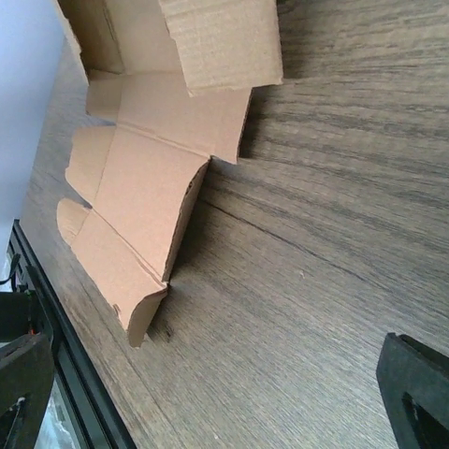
[INFO] TCP aim correction toward the paper box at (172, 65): left 3cm / up 6cm
[INFO] forward gap from the gripper tips along the approach axis to the paper box: 25cm
